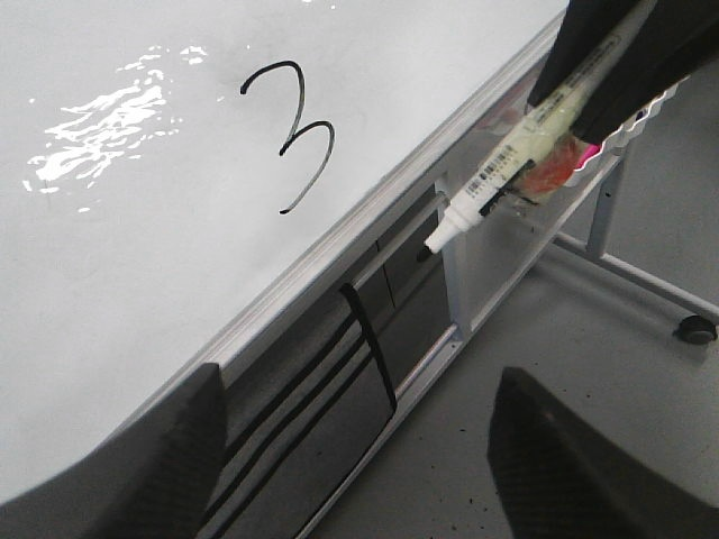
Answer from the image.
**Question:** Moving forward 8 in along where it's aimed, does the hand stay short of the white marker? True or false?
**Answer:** false

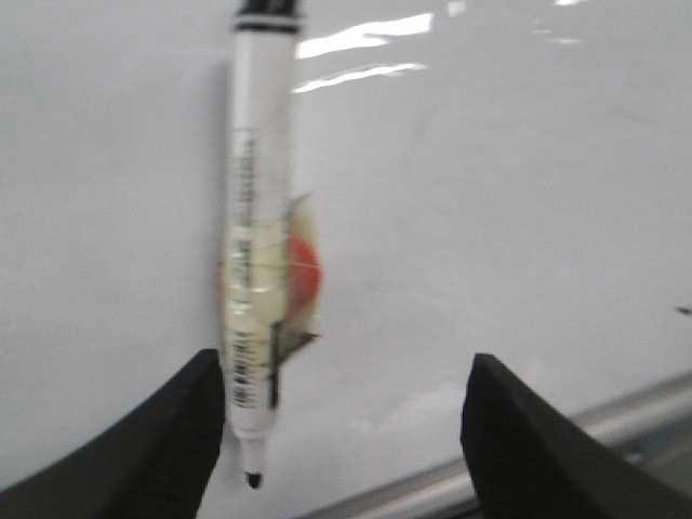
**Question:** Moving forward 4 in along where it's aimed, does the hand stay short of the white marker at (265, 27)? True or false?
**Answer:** false

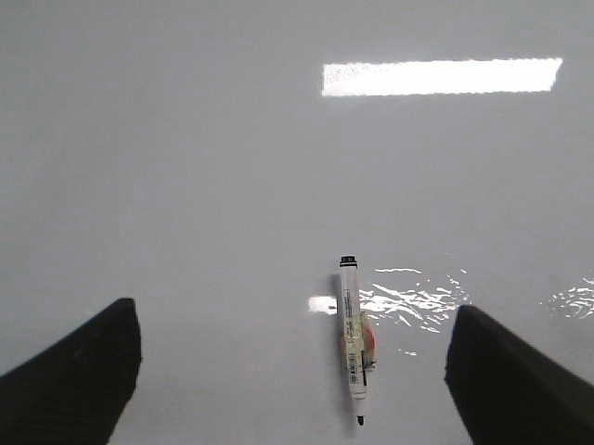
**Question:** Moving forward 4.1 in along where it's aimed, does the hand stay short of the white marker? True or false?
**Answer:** true

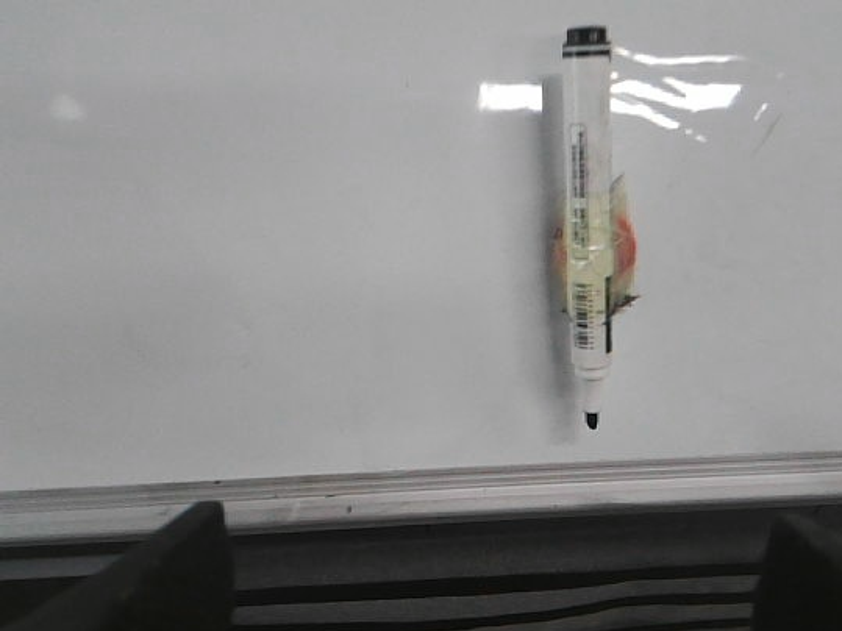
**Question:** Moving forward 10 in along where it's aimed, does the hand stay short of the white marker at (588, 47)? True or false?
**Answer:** false

